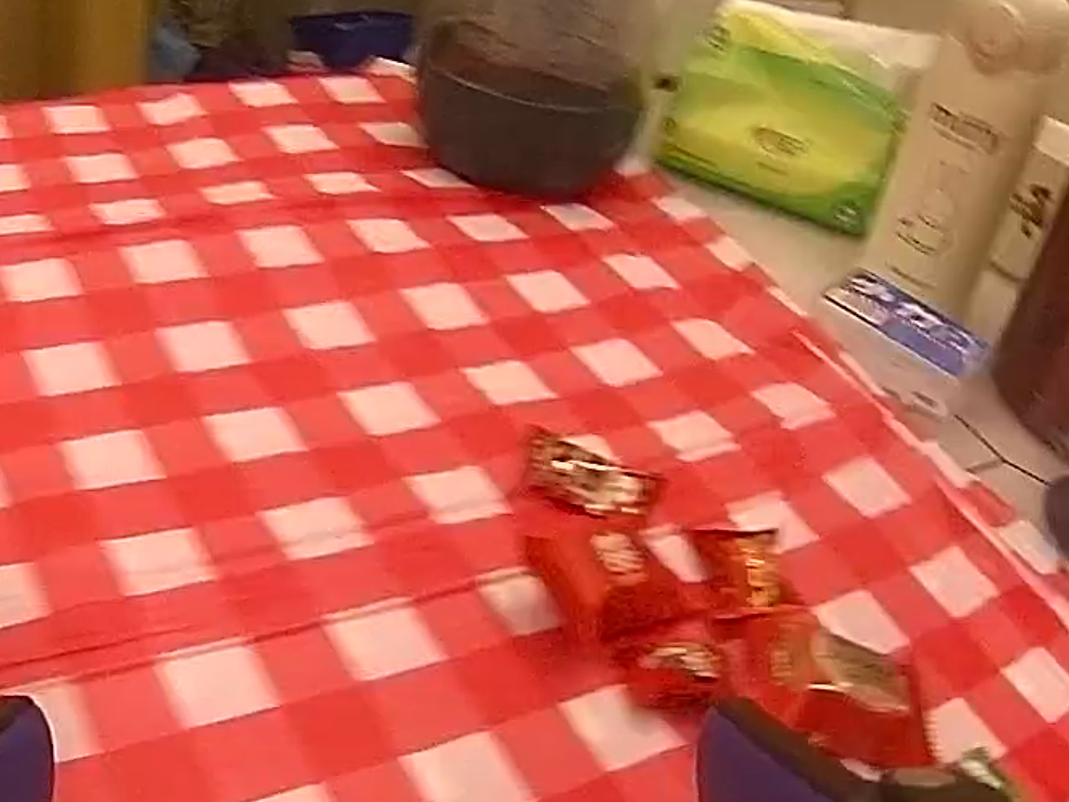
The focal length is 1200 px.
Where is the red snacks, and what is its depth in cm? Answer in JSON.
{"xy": [751, 572], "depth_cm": 39.7}
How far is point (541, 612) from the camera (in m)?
0.392
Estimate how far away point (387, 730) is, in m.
0.347
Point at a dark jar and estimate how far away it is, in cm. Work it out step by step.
Position in the image: (540, 50)
Edge pixels: (422, 11), (652, 43)
Size in the image = sqrt((652 - 422)^2 + (43 - 11)^2) = 232 px
Actual size: about 11.8 cm
Distance from the camera = focal length * actual size / size in the image = 1200 * 11.8 / 232 = 61.0 cm
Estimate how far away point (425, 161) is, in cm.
63.7
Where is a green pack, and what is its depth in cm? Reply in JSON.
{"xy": [789, 115], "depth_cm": 64.5}
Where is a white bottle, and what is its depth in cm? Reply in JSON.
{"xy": [966, 131], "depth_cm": 52.6}
